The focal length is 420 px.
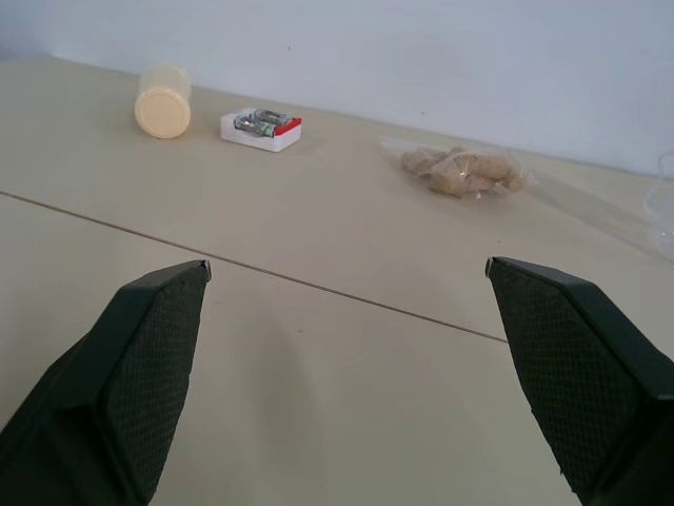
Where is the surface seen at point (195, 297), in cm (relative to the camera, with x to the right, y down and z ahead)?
(-3.0, 1.0, 9.2)

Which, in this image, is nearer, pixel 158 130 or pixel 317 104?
pixel 158 130

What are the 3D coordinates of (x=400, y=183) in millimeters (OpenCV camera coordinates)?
(67, -67, 404)

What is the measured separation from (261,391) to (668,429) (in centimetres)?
14.3

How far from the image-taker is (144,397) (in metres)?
0.066

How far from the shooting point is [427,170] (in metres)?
0.414

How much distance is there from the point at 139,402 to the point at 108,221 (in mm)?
246

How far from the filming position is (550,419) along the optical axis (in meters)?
0.075

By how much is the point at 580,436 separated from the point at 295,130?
43.5cm

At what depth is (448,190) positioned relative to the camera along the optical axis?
0.391 meters

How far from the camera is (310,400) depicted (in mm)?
173

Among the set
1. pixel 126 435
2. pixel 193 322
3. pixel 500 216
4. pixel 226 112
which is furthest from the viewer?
pixel 226 112

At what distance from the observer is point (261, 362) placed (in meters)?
0.188

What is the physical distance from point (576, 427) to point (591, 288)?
0.94 inches

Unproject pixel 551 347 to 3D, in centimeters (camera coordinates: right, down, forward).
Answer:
(4.0, 1.7, 7.5)

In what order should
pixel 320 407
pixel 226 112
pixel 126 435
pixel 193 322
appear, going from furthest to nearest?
pixel 226 112 → pixel 320 407 → pixel 193 322 → pixel 126 435

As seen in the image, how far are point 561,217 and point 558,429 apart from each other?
1.240ft

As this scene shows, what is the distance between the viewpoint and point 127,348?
2.42 inches

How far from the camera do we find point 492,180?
0.399 m

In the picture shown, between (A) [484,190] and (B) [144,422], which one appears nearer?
(B) [144,422]

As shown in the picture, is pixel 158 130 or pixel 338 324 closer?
pixel 338 324

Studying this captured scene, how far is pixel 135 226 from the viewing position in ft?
0.904

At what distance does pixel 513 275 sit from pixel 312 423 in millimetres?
106
